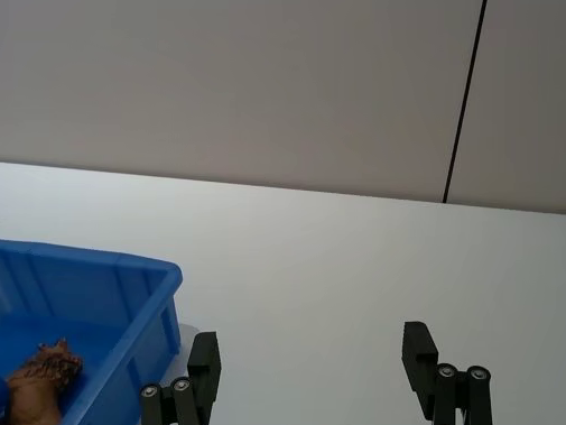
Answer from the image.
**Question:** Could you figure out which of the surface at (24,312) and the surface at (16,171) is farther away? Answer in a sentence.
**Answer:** Of the pair the surface at (24,312) and the surface at (16,171), the one farther out is the surface at (16,171).

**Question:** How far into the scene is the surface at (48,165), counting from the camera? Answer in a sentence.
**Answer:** Measured from the camera, the surface at (48,165) is 0.642 m away.

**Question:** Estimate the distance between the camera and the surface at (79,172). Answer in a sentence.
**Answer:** The surface at (79,172) is at a depth of 0.616 m.

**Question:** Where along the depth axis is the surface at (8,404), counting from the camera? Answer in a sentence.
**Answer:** In camera coordinates, the surface at (8,404) has a depth of 0.281 m.

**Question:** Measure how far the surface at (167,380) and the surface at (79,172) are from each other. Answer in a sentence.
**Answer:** The surface at (167,380) and the surface at (79,172) sit about 0.396 m from each other.

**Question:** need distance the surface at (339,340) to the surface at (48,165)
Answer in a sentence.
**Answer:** The actual distance between the surface at (339,340) and the surface at (48,165) is close to 0.507 m.

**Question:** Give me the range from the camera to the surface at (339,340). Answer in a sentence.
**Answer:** The camera's distance to the surface at (339,340) comes out to 0.351 m.

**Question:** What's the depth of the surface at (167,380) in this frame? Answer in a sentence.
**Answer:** From the viewpoint of this photo, the surface at (167,380) is 0.321 m away.

